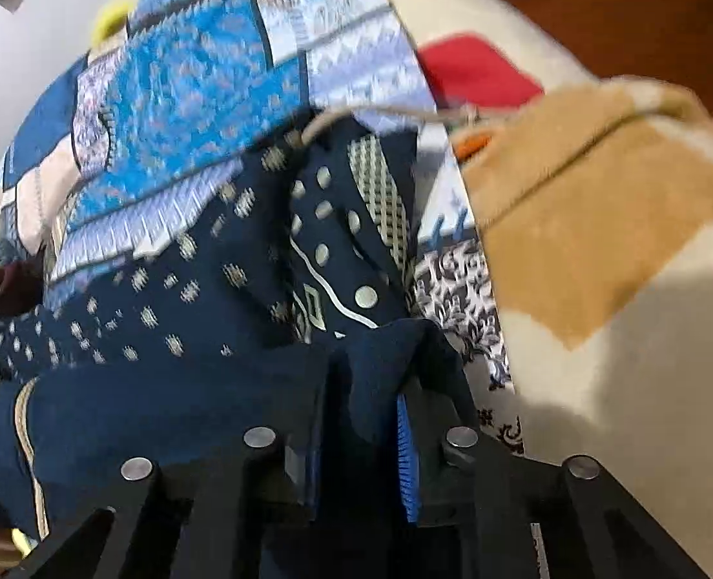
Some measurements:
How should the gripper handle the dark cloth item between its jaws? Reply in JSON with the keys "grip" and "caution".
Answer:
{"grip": "pinch a fold of the fabric firmly but gently", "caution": "avoid catching the bedding underneath or snagging the cord"}
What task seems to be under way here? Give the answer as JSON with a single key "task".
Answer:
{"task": "picking up or folding a piece of fabric"}
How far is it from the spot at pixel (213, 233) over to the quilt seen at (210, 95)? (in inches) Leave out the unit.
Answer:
9.1
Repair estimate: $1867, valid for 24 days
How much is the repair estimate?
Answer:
The repair estimate is $1867.
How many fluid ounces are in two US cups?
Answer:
16 fluid ounces
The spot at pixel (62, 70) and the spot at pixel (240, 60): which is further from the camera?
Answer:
spot at pixel (62, 70)
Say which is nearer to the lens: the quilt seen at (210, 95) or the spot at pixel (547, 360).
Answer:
spot at pixel (547, 360)
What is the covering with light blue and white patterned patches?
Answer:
A patchwork quilt or bedspread
